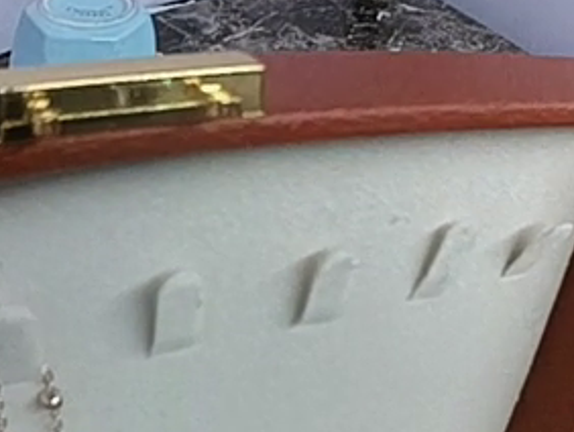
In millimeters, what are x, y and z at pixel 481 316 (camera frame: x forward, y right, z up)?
(139, 40, -20)

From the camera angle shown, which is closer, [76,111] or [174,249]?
[76,111]

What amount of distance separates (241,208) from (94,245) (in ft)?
0.070

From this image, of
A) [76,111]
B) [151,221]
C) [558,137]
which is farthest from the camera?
[558,137]

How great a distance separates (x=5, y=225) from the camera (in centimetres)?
8.5

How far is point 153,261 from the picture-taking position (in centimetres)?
9.8

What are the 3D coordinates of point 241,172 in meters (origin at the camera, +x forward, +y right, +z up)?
(0.096, -0.006, 0.006)

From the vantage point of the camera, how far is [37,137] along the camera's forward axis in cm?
7.0

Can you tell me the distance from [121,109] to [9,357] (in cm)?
4.5

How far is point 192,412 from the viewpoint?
0.389 ft

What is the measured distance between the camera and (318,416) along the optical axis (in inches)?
5.27

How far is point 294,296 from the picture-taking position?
0.114 m

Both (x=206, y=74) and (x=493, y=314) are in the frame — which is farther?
(x=493, y=314)

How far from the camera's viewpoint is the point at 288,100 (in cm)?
8.6

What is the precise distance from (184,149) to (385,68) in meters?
0.037

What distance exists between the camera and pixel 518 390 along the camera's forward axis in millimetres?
162

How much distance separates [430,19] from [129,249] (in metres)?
0.638

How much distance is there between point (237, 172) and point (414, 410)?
0.078 meters

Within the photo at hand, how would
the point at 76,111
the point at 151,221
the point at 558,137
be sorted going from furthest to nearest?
the point at 558,137 > the point at 151,221 > the point at 76,111

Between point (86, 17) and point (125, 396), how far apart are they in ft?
0.820

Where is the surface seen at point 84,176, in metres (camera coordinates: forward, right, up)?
(0.087, -0.026, 0.005)

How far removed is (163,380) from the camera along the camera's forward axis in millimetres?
111
